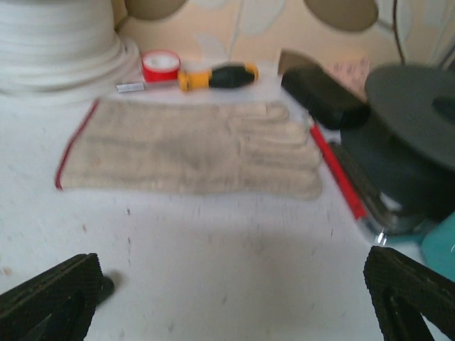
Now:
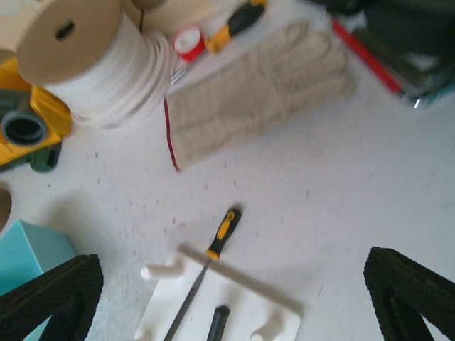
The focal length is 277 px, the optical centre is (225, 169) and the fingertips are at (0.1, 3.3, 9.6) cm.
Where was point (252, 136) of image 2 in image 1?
[184, 189]
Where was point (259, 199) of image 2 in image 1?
[153, 281]
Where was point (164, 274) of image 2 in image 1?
out of view
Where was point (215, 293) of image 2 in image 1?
out of view
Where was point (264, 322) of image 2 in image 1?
out of view
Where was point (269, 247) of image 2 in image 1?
out of view
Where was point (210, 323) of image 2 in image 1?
out of view
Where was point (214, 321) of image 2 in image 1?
out of view
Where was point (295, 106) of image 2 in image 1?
[252, 180]
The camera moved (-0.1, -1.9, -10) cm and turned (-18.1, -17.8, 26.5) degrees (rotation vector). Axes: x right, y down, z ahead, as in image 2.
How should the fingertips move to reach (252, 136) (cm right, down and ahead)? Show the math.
Match in image 1: (184, 189)
Lens distortion: small
Without the rotation = (184, 189) rotated by (18.1, 17.8, -26.5) degrees = (261, 99)
Shift in y = 99 - 136 = -37 px
Pixels from centre = 99 - 169 = -70 px
Depth = (focal length * move down - pixels from centre * move ahead) / shift = (277 * (-1.9) - (-70) * (-10)) / (-37) = (-526.3 - 700) / (-37) = -1226.3 / (-37) = 33.1 cm
Right of the camera = (x - centre x) * depth / focal length = (252 - 225) * 33.1 / 277 = 3.2 cm
Down from the camera = (y - centre y) * depth / focal length = (136 - 169) * 33.1 / 277 = -3.9 cm
Offset = (right, down, depth) - fingertips = (3.2, -3.9, 33.1) - (0.1, 3.3, 9.6) = (3.1, -7.2, 23.5) cm
Between the fingers? no
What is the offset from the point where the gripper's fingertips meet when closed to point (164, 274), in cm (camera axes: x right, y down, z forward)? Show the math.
Match in image 1: out of view, so can't triangulate
Depth by eye ~ 28.4 cm
Right of the camera = (x - centre x) * depth / focal length = (164 - 225) * 28.4 / 277 = -6.3 cm
Down from the camera = (y - centre y) * depth / focal length = (274 - 169) * 28.4 / 277 = 10.8 cm
Offset = (right, down, depth) - fingertips = (-6.3, 10.8, 28.4) - (0.1, 3.3, 9.6) = (-6.4, 7.5, 18.8) cm
Between the fingers? no
